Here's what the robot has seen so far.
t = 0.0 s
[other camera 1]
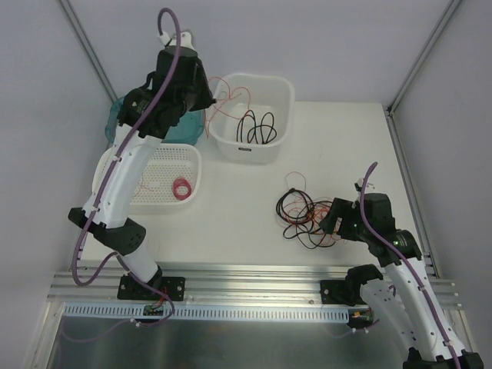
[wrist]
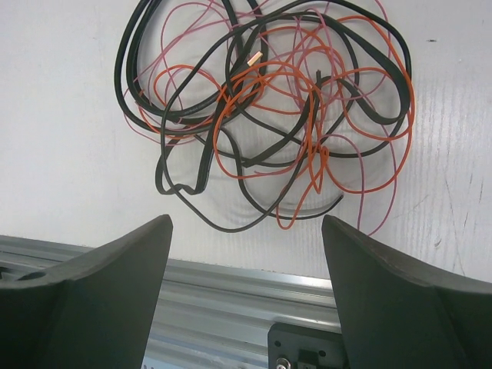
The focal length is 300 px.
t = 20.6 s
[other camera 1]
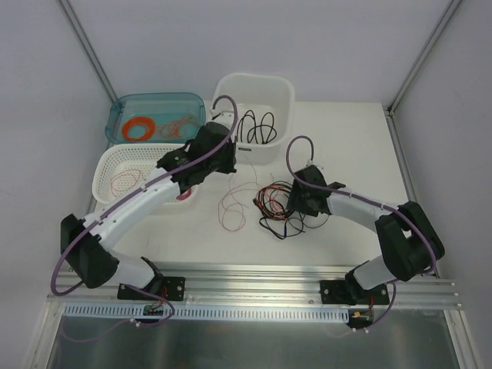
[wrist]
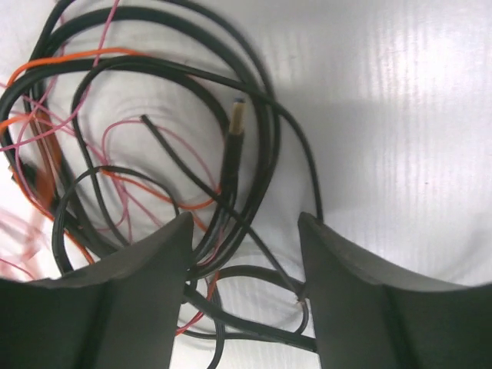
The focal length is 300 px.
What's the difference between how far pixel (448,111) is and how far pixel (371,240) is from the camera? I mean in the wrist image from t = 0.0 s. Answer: 9.5 cm
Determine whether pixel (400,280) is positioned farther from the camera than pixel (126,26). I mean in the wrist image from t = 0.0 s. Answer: no
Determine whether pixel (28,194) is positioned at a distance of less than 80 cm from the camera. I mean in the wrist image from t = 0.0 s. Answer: yes
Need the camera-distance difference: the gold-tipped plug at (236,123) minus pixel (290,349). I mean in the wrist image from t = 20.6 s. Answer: -6.3 cm
